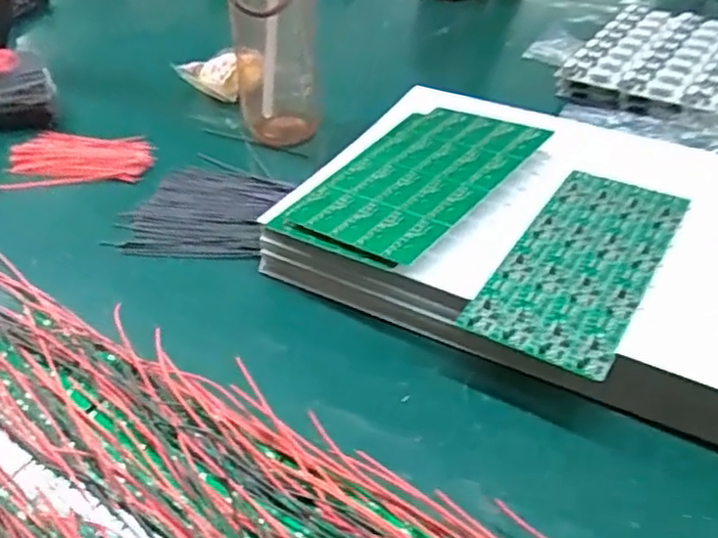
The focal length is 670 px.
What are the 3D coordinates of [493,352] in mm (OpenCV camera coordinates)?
(80, 50, 403)

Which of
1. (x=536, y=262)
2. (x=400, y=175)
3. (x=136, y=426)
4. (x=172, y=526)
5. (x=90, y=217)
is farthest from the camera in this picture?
(x=90, y=217)

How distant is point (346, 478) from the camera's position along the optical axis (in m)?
0.327

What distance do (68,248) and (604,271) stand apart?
371mm

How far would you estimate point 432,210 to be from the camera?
0.428m

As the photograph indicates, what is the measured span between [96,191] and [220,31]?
625mm

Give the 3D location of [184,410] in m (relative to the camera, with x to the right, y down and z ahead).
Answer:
(-0.095, 0.078, 0.356)

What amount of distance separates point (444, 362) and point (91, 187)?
341mm

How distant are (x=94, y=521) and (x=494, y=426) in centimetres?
21.4

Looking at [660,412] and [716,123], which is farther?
[716,123]

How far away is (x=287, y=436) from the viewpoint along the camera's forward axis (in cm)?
34.4

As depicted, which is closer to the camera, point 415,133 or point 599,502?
point 599,502

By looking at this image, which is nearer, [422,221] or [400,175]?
[422,221]

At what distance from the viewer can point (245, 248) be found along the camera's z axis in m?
0.485

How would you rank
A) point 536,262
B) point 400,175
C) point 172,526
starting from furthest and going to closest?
point 400,175 > point 536,262 > point 172,526

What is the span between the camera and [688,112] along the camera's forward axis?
587 millimetres

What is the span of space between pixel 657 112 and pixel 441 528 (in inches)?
17.34

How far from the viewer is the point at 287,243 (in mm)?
447

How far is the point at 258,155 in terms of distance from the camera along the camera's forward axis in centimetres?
59.2

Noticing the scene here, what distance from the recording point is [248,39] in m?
0.761

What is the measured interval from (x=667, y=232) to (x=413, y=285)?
0.164m

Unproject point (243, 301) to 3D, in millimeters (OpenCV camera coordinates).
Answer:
(-77, 22, 440)

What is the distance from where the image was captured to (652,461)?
1.150ft
